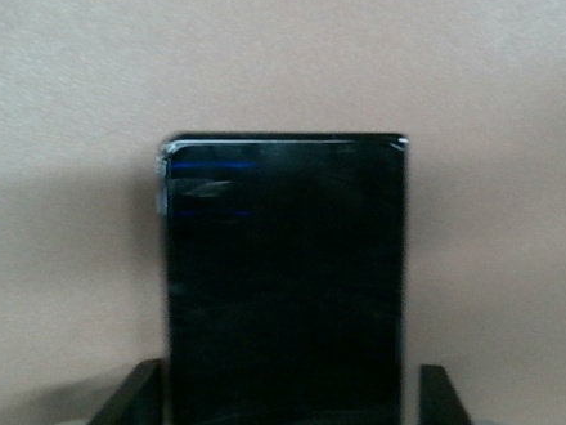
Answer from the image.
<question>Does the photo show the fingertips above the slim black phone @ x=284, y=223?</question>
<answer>no</answer>
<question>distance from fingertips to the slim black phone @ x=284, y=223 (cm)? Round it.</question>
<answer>approximately 6cm</answer>
